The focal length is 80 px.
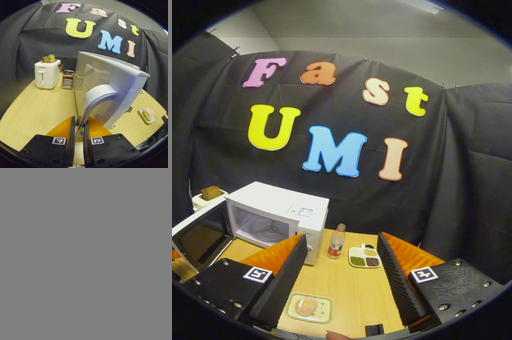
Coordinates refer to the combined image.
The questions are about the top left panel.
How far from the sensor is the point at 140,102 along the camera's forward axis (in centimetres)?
48.5

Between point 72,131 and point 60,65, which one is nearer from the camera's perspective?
point 72,131

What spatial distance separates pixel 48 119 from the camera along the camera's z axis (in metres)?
0.235

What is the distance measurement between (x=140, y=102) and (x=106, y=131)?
622 mm

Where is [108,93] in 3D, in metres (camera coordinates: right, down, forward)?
(0.028, 0.012, 0.082)

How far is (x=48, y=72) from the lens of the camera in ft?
1.295

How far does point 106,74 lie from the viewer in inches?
4.25

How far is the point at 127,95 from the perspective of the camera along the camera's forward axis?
0.069 m

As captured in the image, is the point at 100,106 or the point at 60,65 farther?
the point at 60,65

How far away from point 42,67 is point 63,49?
45.9cm

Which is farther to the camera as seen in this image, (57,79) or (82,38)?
(82,38)

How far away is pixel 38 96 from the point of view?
34.8cm

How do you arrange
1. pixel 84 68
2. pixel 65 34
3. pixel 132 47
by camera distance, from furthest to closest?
pixel 132 47 > pixel 65 34 > pixel 84 68

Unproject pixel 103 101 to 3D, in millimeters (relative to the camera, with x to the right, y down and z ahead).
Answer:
(23, 23, 83)

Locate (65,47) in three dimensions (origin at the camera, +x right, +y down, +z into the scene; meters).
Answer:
(-0.193, -0.454, 0.699)

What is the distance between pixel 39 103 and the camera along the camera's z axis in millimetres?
305

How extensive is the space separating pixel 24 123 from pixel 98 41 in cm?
105.3

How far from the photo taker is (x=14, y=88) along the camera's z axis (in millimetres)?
524

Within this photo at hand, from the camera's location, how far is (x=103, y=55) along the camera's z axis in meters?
0.875

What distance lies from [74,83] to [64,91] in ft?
0.302

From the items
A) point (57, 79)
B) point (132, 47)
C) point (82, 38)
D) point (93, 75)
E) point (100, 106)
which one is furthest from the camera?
point (132, 47)

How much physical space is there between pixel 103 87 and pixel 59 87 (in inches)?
17.75

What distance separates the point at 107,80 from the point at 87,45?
2.708 ft
